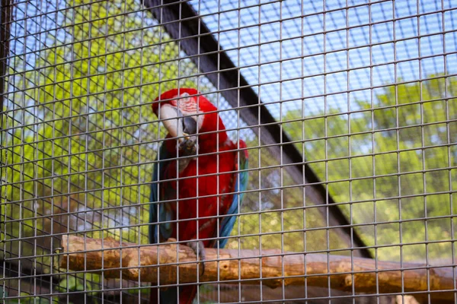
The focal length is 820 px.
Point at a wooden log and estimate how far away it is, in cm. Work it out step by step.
Pixel: (251, 268)
Edge pixels: (62, 256), (452, 280)
Span in pixels = sqrt((452 - 62)^2 + (280 - 256)^2) = 391 px
True span ≈ 100.0 cm
Distance = focal length * true span / span in pixels = 820 * 100.0 / 391 = 209.7 cm
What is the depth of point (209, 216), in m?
2.41
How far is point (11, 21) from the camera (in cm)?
192.1
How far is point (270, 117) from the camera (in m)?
2.35
